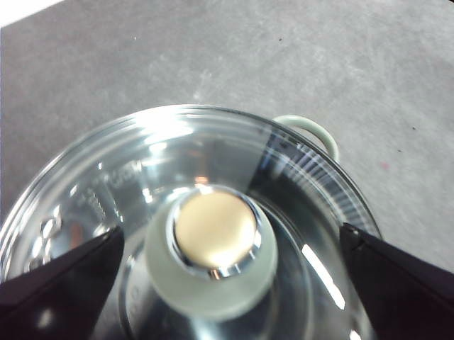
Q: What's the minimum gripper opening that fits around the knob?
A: Approximately 69 mm.
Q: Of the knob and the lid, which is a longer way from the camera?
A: The lid is the farther one.
